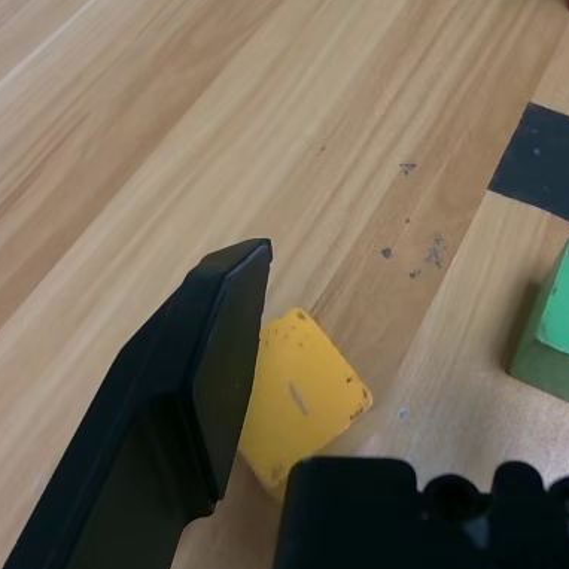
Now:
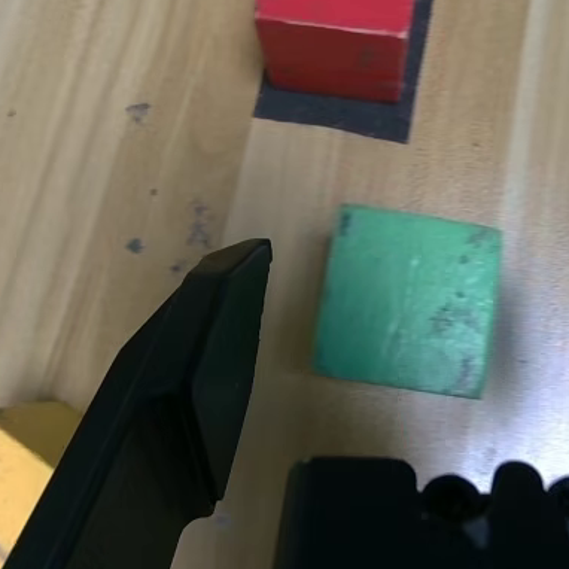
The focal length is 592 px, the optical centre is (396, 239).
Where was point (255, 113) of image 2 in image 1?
[489, 187]
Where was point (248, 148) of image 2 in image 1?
[480, 208]
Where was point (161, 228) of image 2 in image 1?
[408, 245]
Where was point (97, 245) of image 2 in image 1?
[360, 245]
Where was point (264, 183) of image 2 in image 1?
[488, 234]
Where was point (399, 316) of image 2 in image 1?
out of view
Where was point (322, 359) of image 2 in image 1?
[542, 335]
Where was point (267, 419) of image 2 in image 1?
[459, 399]
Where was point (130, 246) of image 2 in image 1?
[383, 252]
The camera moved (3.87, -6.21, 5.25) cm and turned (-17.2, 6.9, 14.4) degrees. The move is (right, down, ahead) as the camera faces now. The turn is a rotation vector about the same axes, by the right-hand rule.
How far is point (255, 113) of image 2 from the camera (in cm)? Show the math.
Same point in image 1: (489, 187)
Lens distortion: small
Without the rotation = (489, 187) rotated by (17.2, -6.9, -14.4) degrees = (381, -14)
Shift in y = -14 − 113 = -127 px
Pixels from centre = -14 − 239 = -253 px
Depth = (focal length × move down − pixels from centre × move ahead) / shift = (592 × (-6.21) − (-253) × 5.25) / (-127) = (-3676.32 − (-1328.25)) / (-127) = -2348.07 / (-127) = 18.5 cm
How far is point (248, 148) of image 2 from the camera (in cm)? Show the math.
Same point in image 1: (480, 208)
Lens distortion: small
Without the rotation = (480, 208) rotated by (17.2, -6.9, -14.4) degrees = (377, 12)
Shift in y = 12 − 148 = -136 px
Pixels from centre = 12 − 239 = -227 px
Depth = (focal length × move down − pixels from centre × move ahead) / shift = (592 × (-6.21) − (-227) × 5.25) / (-136) = (-3676.32 − (-1191.75)) / (-136) = -2484.57 / (-136) = 18.3 cm
